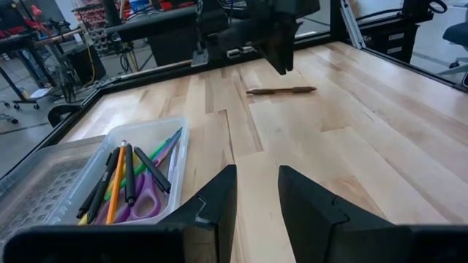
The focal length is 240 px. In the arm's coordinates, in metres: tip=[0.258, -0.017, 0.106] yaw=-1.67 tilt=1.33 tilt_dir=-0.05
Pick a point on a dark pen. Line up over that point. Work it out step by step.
Dark pen: at (130, 196)
Spot straight below the gripper: below the picture
Offset right in the picture ~ -0.161 m
Offset up in the picture ~ 0.109 m
Picture right, in the arm's axes = (cos(yaw), sin(yaw)) = (cos(-1.67), sin(-1.67)) = (-0.099, -0.995)
Picture up, in the arm's axes = (-sin(yaw), cos(yaw)) = (0.995, -0.099)
Move = offset right * picture right + offset up * picture up = -0.161 * (-0.099, -0.995) + 0.109 * (0.995, -0.099) = (0.124, 0.149) m
Goal = tip + move = (0.258, -0.017) + (0.124, 0.149) = (0.382, 0.132) m
Length of the move = sqrt(0.124**2 + 0.149**2) = 0.194 m
Already lined up (within 0.02 m)? 0.194 >= 0.02, so no
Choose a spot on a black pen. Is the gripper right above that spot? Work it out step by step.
Black pen: at (104, 181)
Spot straight below the gripper: below the picture
Offset right in the picture ~ -0.213 m
Offset up in the picture ~ 0.145 m
Picture right, in the arm's axes = (cos(yaw), sin(yaw)) = (cos(-1.67), sin(-1.67)) = (-0.099, -0.995)
Picture up, in the arm's axes = (-sin(yaw), cos(yaw)) = (0.995, -0.099)
Move = offset right * picture right + offset up * picture up = -0.213 * (-0.099, -0.995) + 0.145 * (0.995, -0.099) = (0.165, 0.198) m
Goal = tip + move = (0.258, -0.017) + (0.165, 0.198) = (0.423, 0.181) m
Length of the move = sqrt(0.165**2 + 0.198**2) = 0.258 m
Lined up (within 0.02 m)? 0.258 >= 0.02, so no
